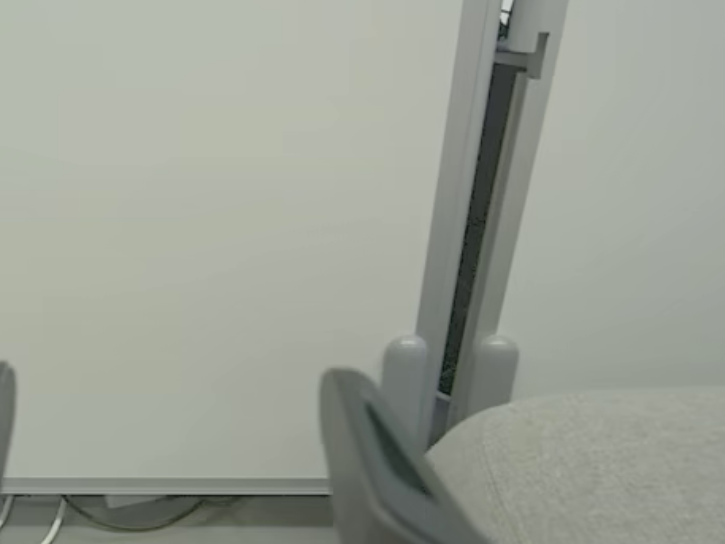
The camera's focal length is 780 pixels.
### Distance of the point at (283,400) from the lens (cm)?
73

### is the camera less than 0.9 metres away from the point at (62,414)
yes

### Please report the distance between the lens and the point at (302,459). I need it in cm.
76

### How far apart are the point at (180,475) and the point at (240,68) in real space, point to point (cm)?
39

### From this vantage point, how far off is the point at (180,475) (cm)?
75

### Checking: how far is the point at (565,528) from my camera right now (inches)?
14

